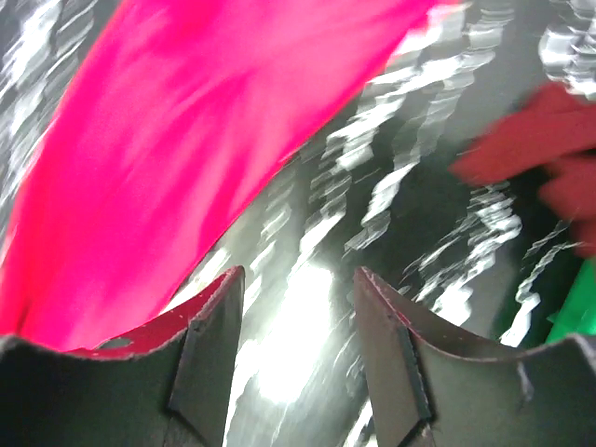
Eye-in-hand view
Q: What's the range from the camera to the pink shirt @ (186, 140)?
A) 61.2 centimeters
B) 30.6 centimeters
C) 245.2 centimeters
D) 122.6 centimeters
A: B)
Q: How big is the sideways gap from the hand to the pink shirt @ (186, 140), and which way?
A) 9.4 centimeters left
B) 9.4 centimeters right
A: A)
